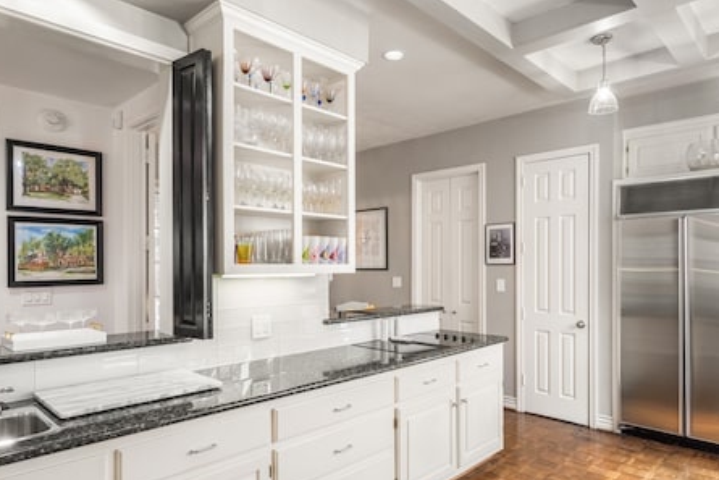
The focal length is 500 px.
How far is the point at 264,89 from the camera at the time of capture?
2.45 meters

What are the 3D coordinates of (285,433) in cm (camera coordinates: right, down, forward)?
(-30, 78, 197)

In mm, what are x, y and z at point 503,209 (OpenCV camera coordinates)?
(1326, -276, 4554)

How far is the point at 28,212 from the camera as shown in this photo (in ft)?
10.4

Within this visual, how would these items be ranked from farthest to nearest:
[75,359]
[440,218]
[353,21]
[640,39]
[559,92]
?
[440,218], [559,92], [640,39], [353,21], [75,359]

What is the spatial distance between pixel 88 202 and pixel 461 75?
275 centimetres

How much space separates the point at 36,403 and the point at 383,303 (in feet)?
13.4

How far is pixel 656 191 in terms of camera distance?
3632 mm

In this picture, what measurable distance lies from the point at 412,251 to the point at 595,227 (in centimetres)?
186

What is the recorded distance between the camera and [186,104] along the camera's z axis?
7.38ft

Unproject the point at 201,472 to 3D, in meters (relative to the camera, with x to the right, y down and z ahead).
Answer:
(-0.55, 0.82, 1.70)

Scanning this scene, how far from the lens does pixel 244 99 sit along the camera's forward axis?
242cm

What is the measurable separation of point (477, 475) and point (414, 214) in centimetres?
284

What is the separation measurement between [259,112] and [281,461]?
1.59 m

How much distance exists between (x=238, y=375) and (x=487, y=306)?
298 cm

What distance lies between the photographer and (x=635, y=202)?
3.74 m

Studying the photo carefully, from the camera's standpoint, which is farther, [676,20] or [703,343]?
[703,343]

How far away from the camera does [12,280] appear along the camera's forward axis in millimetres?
3073

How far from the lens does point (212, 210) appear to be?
7.27ft

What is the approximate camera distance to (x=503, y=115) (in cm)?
456

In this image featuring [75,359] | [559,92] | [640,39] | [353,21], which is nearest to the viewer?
[75,359]

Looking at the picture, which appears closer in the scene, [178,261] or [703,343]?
[178,261]

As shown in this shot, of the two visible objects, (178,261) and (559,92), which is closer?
(178,261)
